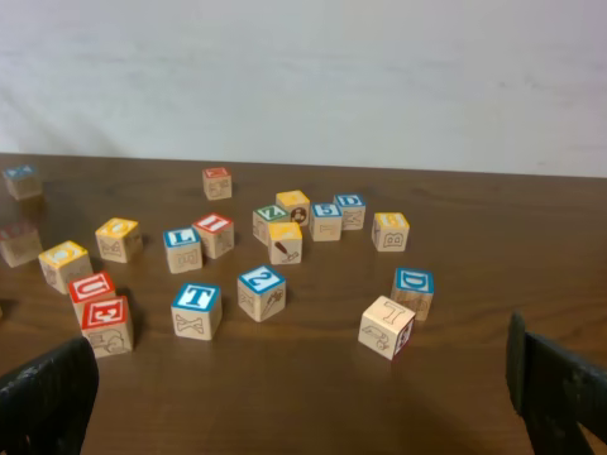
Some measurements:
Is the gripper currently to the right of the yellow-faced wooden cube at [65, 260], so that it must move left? yes
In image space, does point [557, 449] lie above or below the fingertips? below
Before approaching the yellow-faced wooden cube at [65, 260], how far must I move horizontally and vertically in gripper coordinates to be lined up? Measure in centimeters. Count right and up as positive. (-19.9, -9.9)
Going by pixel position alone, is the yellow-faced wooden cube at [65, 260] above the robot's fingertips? yes
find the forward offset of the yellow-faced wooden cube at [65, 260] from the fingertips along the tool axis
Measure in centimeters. 22.8
